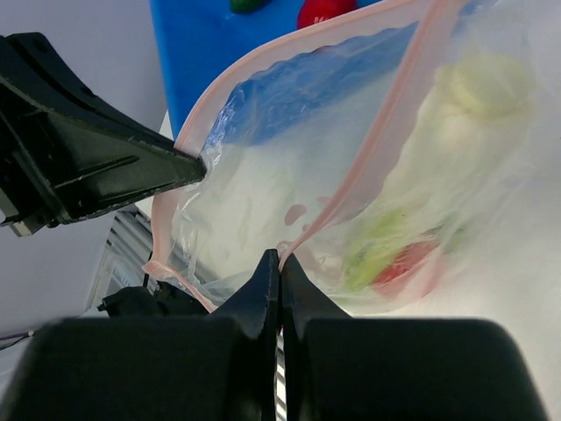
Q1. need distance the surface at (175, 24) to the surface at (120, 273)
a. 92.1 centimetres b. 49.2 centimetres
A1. b

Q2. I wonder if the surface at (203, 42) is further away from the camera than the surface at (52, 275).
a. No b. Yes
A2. a

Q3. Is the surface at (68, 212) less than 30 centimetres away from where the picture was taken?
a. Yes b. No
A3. a

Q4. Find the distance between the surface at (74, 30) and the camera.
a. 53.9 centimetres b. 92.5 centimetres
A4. a

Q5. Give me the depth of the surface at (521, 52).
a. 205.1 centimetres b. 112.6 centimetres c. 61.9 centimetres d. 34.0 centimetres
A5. d

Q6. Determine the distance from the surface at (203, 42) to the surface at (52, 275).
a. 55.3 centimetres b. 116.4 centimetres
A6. a

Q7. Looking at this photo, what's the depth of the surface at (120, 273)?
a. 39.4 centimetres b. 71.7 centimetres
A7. b

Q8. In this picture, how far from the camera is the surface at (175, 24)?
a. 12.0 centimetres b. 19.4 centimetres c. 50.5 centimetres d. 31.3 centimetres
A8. c

